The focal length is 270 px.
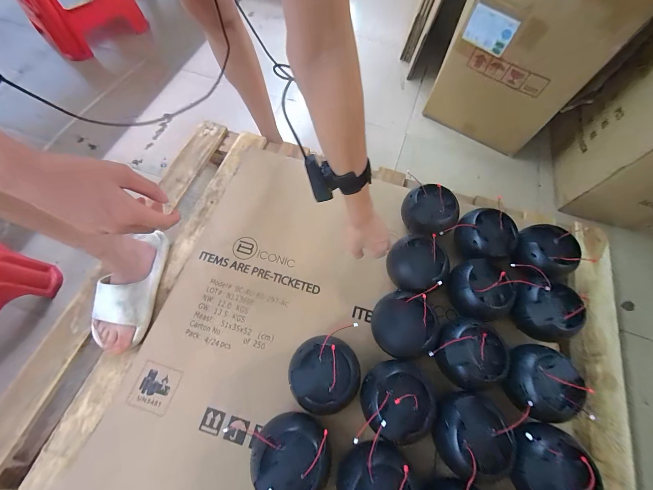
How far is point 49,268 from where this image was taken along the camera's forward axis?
2.499 ft

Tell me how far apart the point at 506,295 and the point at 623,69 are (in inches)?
30.69

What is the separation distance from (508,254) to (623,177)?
0.67m

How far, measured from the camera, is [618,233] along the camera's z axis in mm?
904

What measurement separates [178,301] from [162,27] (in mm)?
1695

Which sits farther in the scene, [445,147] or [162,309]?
[445,147]

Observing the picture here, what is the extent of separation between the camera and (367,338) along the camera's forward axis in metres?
0.59

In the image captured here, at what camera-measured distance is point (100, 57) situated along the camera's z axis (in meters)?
1.22

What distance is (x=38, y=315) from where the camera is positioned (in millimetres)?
737

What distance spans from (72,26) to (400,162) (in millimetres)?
1332

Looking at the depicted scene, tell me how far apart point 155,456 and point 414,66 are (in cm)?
147.5

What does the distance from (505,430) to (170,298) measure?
698 millimetres

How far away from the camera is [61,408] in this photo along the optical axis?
61.3 centimetres

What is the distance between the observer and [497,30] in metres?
0.76

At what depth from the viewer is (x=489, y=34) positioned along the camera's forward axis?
0.78 meters

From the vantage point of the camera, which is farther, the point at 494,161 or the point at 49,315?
the point at 494,161

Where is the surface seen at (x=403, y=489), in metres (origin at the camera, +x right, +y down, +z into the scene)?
(0.118, 0.374, 0.420)

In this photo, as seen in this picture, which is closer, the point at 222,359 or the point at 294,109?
the point at 222,359

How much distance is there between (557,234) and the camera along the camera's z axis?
2.038 ft

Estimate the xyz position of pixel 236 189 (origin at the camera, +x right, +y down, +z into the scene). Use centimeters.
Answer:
(-24.4, -14.9, 74.3)

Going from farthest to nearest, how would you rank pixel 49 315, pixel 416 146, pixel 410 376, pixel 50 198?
1. pixel 416 146
2. pixel 49 315
3. pixel 410 376
4. pixel 50 198

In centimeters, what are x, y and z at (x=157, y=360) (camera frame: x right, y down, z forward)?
(-34.5, 23.5, 56.0)

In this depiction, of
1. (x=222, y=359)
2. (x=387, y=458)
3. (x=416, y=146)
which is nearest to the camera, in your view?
(x=387, y=458)
